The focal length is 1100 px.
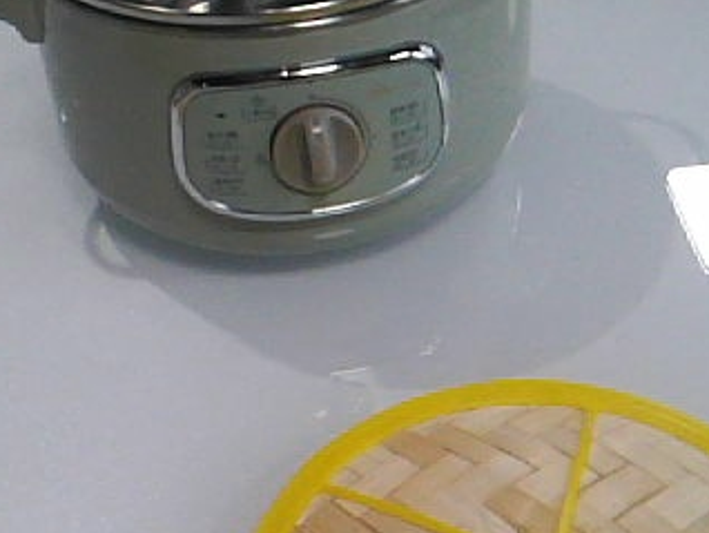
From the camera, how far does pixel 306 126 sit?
0.47m

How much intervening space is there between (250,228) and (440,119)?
0.323ft

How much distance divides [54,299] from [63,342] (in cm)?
3.1

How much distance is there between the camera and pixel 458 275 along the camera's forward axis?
1.773ft

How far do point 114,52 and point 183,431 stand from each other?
0.16m

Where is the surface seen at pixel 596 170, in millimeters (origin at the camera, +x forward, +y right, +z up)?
(596, 127, 50)

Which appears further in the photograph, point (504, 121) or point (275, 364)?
point (504, 121)

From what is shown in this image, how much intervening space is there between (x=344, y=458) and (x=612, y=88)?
319mm

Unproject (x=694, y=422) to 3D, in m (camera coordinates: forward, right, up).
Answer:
(0.442, 0.134, -0.062)

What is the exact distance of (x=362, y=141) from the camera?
0.47 meters

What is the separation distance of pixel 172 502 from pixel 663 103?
1.195 ft

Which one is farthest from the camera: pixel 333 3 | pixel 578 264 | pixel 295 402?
pixel 578 264

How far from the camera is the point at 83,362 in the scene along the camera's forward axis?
1.659 ft

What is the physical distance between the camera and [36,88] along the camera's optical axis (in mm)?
680

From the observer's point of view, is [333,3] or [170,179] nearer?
[333,3]

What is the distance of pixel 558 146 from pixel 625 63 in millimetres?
90

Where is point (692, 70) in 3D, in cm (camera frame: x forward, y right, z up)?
(65.9, 19.3, 11.2)

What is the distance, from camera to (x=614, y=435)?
0.43 meters

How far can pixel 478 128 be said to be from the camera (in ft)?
1.72

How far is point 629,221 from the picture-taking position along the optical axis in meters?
0.56

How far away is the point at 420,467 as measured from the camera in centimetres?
42.0

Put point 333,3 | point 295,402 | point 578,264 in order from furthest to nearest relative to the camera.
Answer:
point 578,264
point 295,402
point 333,3

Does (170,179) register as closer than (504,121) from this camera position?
Yes
